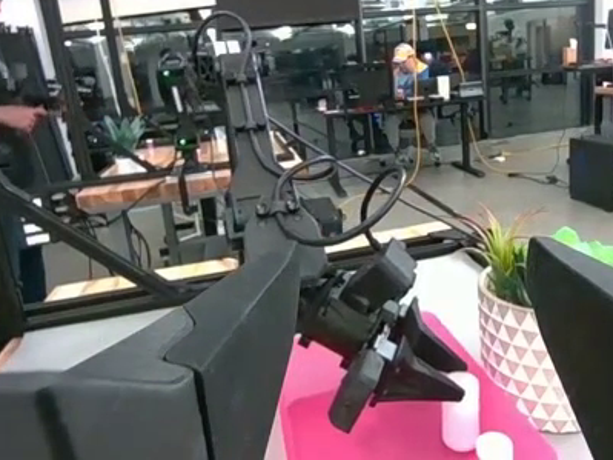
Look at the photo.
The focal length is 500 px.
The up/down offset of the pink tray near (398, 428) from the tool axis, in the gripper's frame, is 34 centimeters down.
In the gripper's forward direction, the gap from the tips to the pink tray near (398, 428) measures 27 centimeters.
